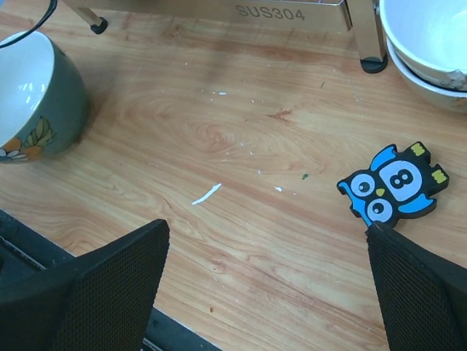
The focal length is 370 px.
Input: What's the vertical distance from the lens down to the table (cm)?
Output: Roughly 28 cm.
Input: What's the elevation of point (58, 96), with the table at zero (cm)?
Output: Roughly 6 cm.
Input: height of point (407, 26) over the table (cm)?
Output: Roughly 7 cm.
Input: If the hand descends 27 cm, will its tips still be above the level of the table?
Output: No.
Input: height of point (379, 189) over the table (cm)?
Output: Roughly 2 cm.
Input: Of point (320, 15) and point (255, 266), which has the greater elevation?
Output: Point (320, 15).
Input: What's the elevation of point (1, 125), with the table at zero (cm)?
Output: Roughly 4 cm.
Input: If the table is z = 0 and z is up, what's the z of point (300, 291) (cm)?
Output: Roughly 0 cm.
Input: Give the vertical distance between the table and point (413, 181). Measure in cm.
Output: Roughly 2 cm.
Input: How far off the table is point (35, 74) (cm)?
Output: Roughly 3 cm.
